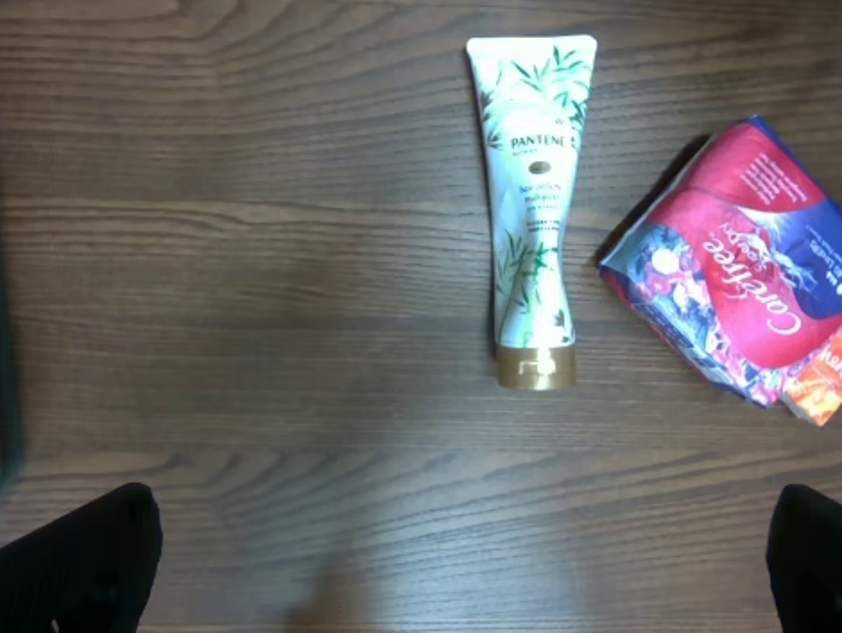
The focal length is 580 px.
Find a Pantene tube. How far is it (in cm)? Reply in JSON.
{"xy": [532, 70], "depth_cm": 34.4}
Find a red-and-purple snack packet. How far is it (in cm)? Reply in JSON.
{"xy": [747, 268], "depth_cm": 32.4}
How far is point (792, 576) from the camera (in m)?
0.082
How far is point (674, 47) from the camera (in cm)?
37.0
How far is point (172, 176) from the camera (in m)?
0.359
